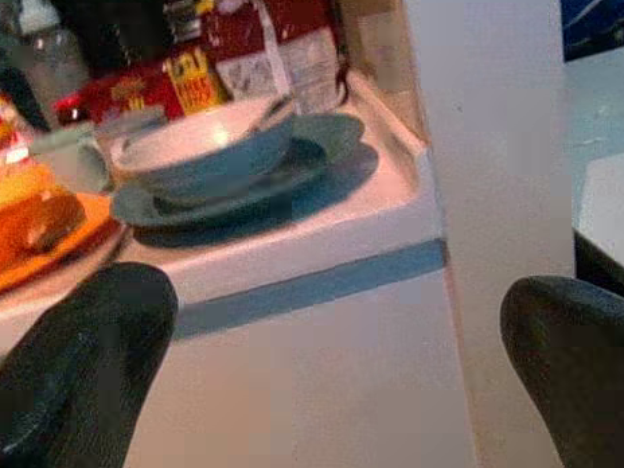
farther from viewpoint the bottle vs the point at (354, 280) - The bottle
